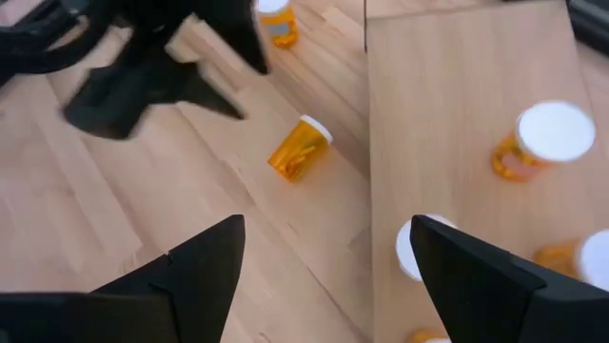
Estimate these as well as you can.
<question>Work out where to send the fingers, relative to themselves, to reach the white cap at <557, 131>. Report lengths in inches.</question>
<answer>6.6 inches right / 0.3 inches up / 4.5 inches forward.</answer>
